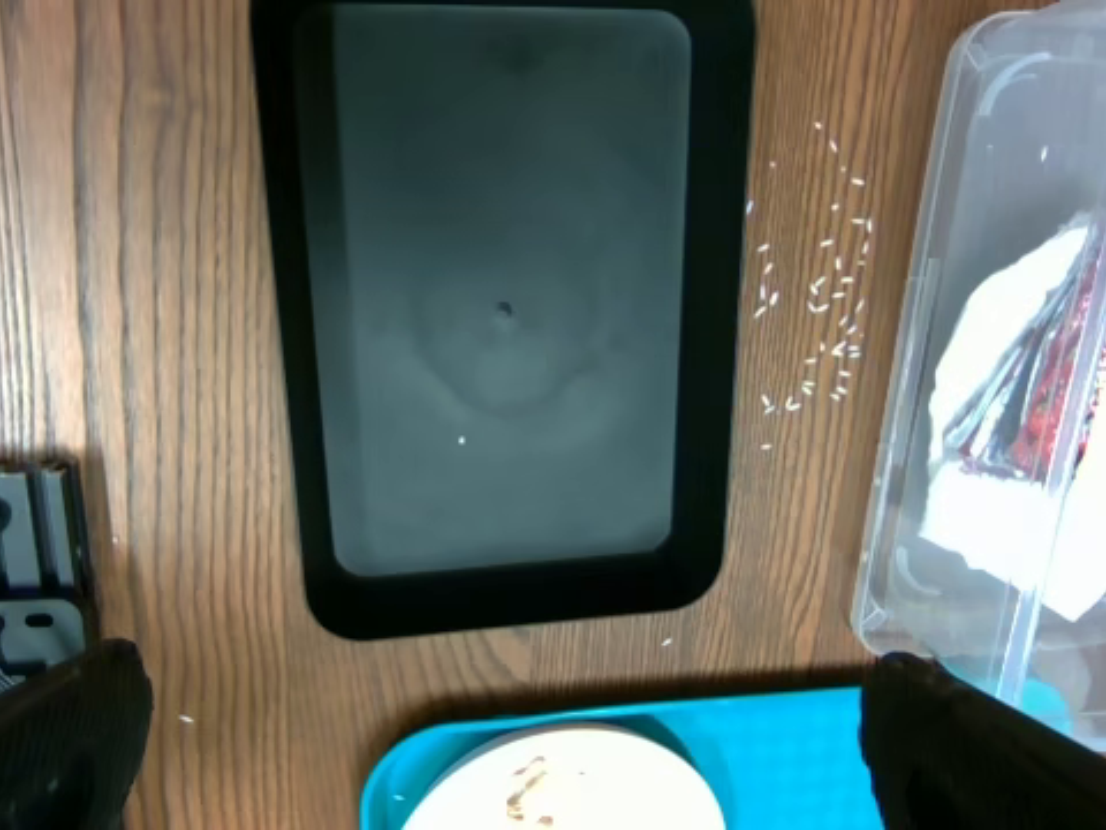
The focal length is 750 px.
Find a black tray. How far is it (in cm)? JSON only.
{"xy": [503, 141], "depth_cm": 31.6}
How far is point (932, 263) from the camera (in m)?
0.36
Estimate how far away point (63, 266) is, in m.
0.30
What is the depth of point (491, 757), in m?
0.38
